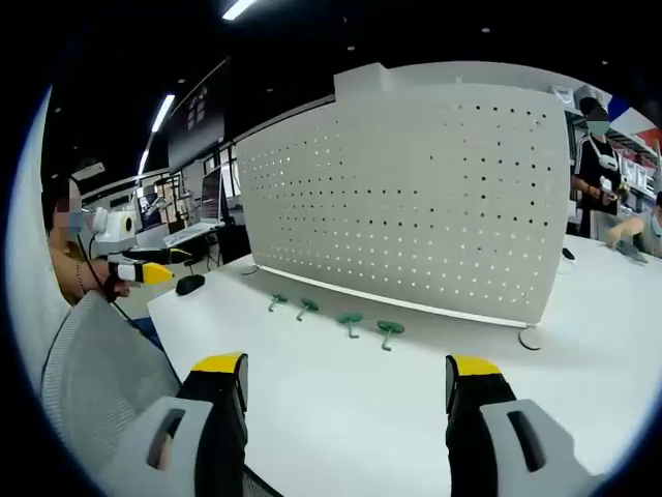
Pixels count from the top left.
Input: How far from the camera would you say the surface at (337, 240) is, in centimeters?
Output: 42.1
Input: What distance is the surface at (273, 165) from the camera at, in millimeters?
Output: 449
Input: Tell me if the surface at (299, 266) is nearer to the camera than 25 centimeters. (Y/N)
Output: N.
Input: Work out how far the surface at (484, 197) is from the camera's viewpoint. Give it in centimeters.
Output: 25.3
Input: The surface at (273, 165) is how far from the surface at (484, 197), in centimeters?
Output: 42.4
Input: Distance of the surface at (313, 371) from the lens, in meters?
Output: 0.262
